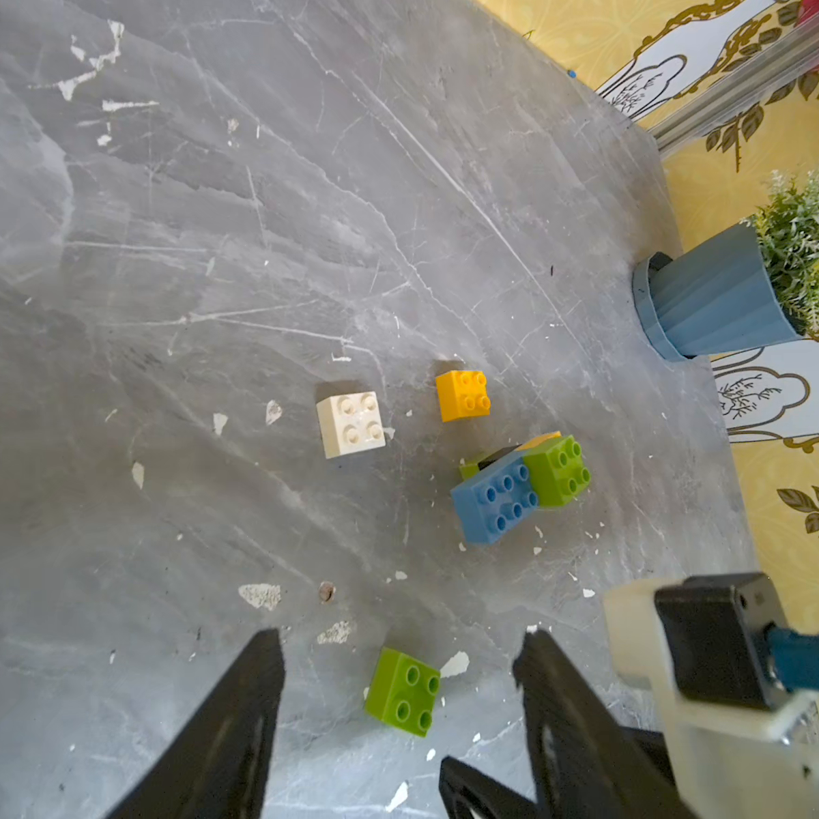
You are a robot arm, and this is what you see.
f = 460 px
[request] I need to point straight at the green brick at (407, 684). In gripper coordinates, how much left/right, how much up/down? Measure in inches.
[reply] 0.3 inches right, 6.0 inches down
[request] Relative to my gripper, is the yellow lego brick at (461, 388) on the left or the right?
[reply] Right
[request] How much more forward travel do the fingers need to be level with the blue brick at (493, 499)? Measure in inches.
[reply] Roughly 5.6 inches
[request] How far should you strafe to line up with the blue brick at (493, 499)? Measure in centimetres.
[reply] 5.6 centimetres right
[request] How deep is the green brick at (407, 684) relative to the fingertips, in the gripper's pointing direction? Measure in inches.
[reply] Roughly 3.7 inches
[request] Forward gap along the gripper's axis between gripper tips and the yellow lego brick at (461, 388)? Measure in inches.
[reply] Roughly 9.0 inches
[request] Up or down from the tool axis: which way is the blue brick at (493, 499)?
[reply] Down
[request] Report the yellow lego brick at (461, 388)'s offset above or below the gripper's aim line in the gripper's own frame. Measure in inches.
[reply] 1.9 inches down
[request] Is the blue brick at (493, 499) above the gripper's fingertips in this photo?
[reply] Yes
